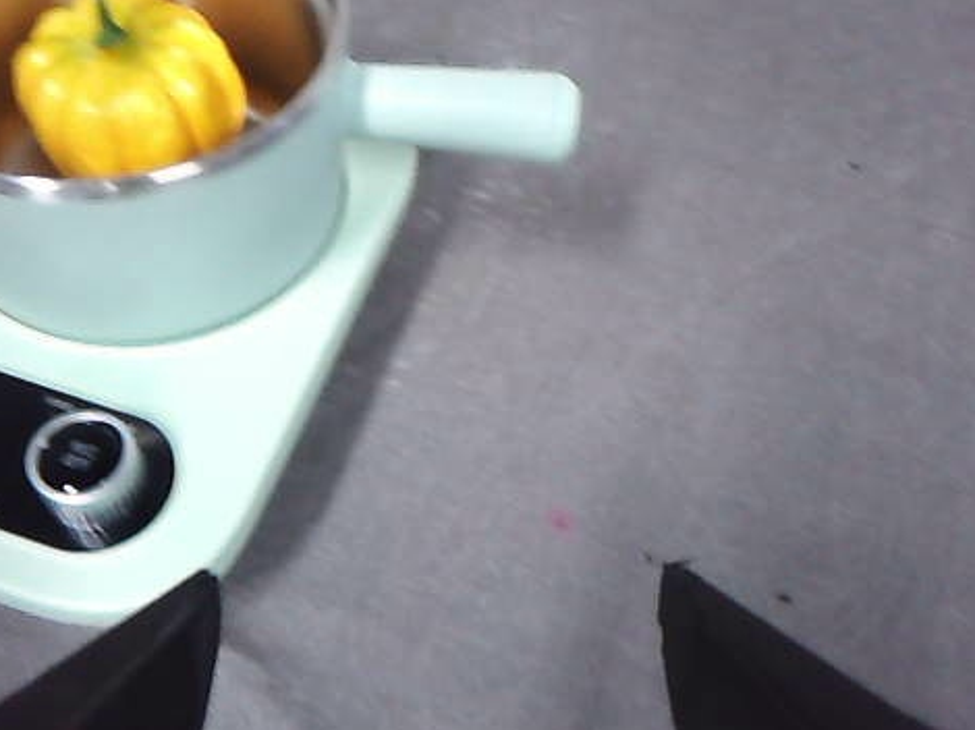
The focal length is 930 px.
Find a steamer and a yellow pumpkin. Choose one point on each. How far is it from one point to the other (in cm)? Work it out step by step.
Steamer: pixel (171, 222), depth ≈ 28.8 cm
Yellow pumpkin: pixel (127, 79), depth ≈ 33.4 cm
Gap in the image plane ≈ 6.5 cm
Depth gap = 33.4 − 28.8 = 4.6 cm
Straight-line distance = √(gap in the image plane² + depth gap²) = √(6.5² + 4.6²) = 8.0 cm
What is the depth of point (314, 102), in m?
0.294
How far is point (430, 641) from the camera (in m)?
0.345
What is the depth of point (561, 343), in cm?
41.6
